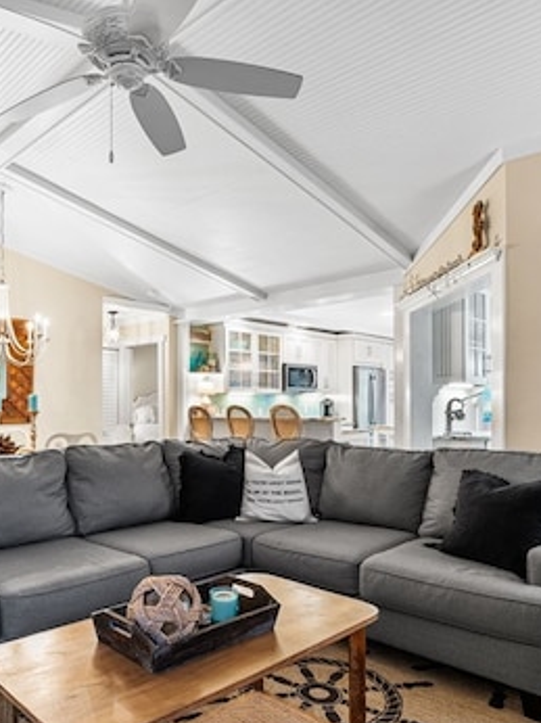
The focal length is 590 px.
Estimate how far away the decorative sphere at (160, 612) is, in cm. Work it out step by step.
Edges: (126, 609), (204, 609)
True span ≈ 22.0 cm
Apparent span = 204 − 126 = 78 px
Distance = focal length × true span ÷ apparent span = 590 × 22.0 ÷ 78 = 166.4 cm
